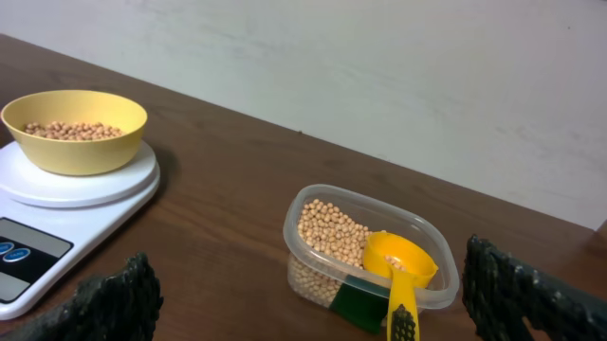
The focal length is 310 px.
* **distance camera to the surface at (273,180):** 45.0 cm.
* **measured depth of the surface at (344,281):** 23.7 cm.
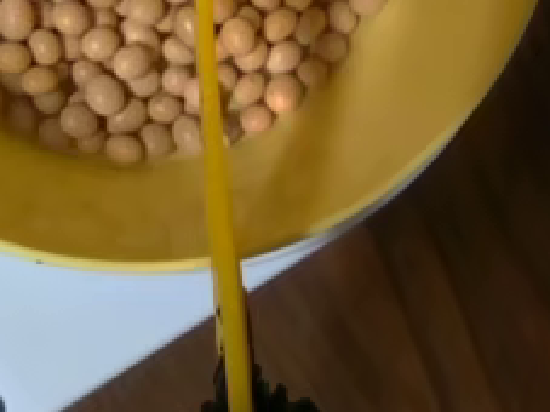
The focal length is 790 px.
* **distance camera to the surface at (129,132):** 14.5 cm.
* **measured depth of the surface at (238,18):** 14.5 cm.
